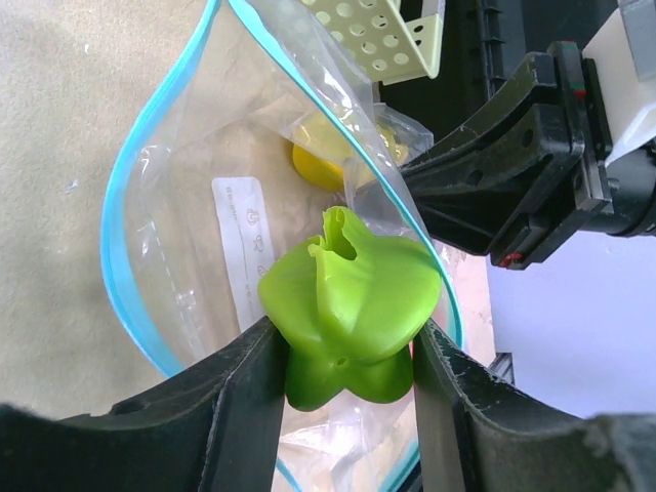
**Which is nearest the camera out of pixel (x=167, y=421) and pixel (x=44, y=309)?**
pixel (x=167, y=421)

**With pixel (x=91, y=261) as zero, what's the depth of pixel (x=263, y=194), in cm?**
about 8.4 cm

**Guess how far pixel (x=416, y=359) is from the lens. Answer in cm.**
about 12.3 cm

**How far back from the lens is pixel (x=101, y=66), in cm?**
about 19.5 cm

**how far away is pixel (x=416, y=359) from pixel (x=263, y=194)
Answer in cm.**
about 17.0 cm

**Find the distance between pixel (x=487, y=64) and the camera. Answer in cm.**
about 32.3 cm

